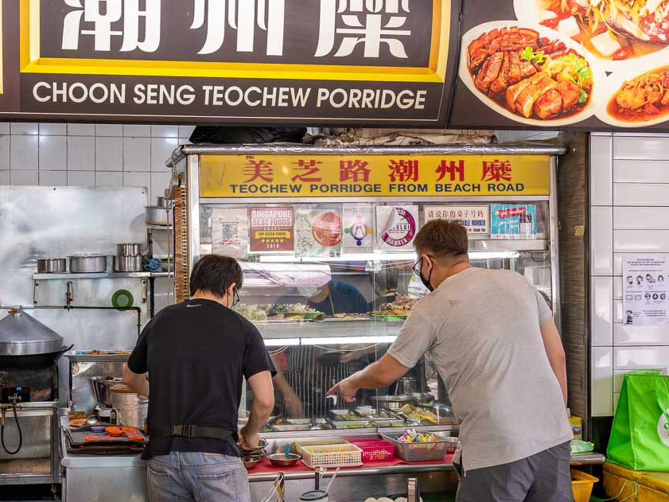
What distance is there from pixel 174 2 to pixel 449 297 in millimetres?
1692

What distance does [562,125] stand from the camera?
4.31 m

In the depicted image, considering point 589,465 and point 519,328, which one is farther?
point 589,465

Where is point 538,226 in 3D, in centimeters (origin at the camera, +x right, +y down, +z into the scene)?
(117, -14, 525)

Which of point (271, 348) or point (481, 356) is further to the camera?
point (271, 348)

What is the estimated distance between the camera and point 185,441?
378 centimetres

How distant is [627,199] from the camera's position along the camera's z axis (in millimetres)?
5107

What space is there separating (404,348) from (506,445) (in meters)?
0.58

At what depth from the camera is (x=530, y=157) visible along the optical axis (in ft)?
17.2

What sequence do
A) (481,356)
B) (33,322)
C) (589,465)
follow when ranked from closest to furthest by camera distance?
(481,356) < (589,465) < (33,322)

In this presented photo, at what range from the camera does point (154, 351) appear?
12.7 ft

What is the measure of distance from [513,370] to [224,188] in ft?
6.44

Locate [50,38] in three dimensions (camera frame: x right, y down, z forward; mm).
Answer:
(-1173, -877, 3614)

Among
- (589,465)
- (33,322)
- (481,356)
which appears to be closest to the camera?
(481,356)

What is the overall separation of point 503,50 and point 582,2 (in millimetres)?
438

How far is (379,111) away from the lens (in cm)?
403

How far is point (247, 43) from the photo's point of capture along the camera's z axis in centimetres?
381

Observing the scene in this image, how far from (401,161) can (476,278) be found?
148 centimetres

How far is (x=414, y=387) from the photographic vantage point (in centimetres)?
534

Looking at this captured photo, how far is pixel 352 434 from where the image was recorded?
16.4 feet

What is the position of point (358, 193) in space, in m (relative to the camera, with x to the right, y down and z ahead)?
(0.13, -0.32, 5.08)

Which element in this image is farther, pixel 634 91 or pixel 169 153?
pixel 169 153

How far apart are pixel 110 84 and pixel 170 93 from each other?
0.26 metres
